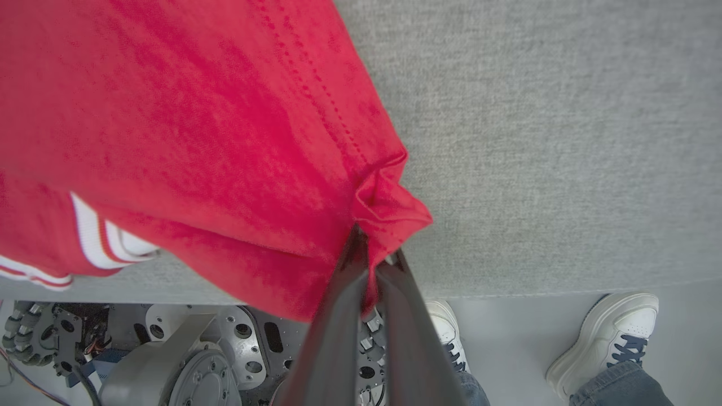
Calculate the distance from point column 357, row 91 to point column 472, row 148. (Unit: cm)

A straight line from point column 357, row 91 to point column 472, row 148 would be 4cm long.

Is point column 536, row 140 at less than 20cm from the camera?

Yep

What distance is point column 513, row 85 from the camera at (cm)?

The camera is separated from point column 513, row 85 by 9cm.

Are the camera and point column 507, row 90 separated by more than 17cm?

Nope

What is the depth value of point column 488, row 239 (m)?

The distance between the lens and point column 488, row 239 is 0.11m.

